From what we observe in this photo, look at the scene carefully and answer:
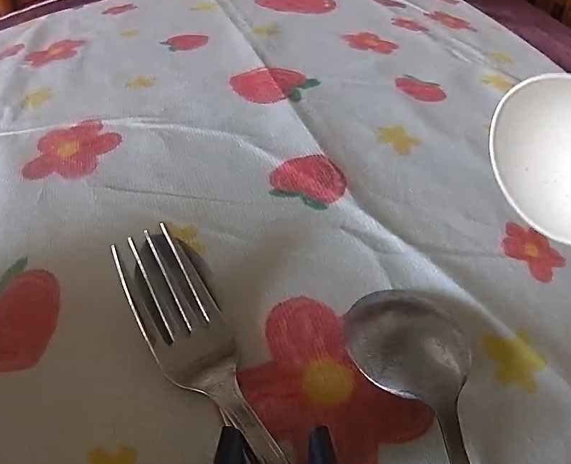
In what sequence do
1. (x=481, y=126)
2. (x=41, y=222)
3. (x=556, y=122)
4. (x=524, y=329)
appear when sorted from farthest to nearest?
(x=481, y=126) > (x=41, y=222) > (x=524, y=329) > (x=556, y=122)

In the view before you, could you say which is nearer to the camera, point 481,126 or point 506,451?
point 506,451

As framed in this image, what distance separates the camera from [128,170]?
20.6cm

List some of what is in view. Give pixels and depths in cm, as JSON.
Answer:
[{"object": "flowered tablecloth", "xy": [383, 144], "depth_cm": 23.1}, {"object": "table", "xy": [205, 79], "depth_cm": 27.2}, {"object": "metal spoon", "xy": [409, 345], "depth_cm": 14.5}, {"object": "metal fork", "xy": [176, 309], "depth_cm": 15.2}]

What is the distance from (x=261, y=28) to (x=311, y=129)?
0.159 metres

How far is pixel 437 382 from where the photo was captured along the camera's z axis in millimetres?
134

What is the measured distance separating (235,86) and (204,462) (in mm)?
218

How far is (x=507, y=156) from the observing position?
0.133 metres

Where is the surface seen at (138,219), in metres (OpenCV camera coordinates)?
(-0.063, -0.007, 0.183)

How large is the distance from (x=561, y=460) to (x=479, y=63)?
0.322 metres

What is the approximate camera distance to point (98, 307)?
15.3cm

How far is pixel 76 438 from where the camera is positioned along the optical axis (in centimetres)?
11.8

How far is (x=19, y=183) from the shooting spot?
20.2cm

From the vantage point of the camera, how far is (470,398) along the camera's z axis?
0.136 metres

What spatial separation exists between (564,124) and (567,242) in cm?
4.0

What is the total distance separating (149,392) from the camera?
0.131m

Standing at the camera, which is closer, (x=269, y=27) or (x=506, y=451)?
(x=506, y=451)

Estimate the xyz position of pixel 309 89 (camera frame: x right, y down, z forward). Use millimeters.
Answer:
(15, -90, 267)
